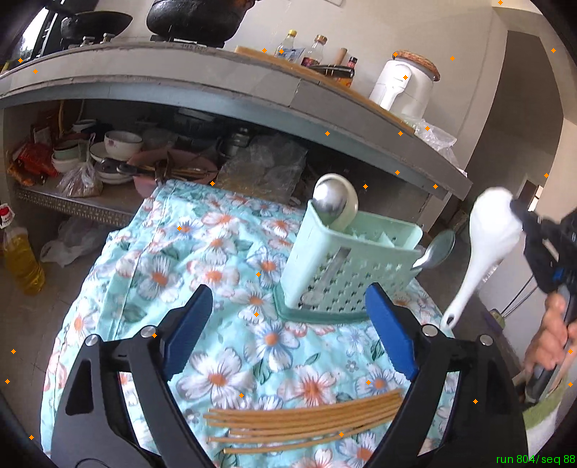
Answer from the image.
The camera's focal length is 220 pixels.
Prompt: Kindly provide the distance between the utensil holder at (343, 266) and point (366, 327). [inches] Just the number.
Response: 5.3

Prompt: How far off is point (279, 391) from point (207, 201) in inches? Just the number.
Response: 14.0

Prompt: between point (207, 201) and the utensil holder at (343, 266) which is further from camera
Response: point (207, 201)

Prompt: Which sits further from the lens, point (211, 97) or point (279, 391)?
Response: point (211, 97)

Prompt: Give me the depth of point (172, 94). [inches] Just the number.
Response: 12.1

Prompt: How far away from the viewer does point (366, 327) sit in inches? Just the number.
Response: 11.1

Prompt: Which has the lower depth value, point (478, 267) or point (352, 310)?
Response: point (478, 267)

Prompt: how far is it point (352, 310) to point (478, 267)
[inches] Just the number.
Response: 6.7

